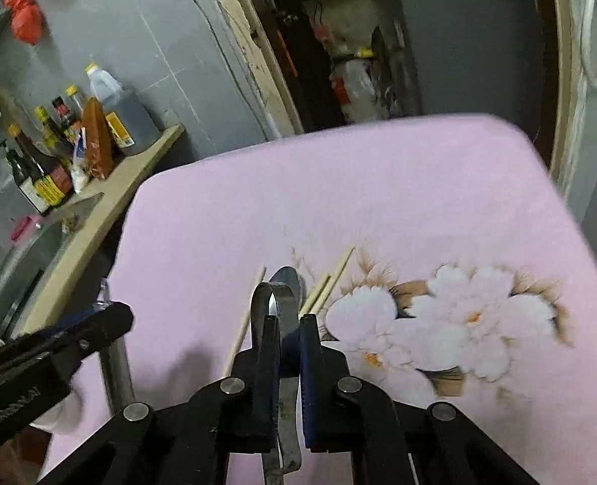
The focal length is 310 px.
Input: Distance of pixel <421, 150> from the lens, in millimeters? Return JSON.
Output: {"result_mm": 289}
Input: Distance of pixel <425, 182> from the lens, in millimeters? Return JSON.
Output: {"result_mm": 267}
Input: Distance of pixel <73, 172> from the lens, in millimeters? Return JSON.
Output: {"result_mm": 615}
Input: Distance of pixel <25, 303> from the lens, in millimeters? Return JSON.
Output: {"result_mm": 400}
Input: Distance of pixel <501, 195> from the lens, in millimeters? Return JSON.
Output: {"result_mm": 226}
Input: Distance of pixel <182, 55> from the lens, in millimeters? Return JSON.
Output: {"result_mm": 536}
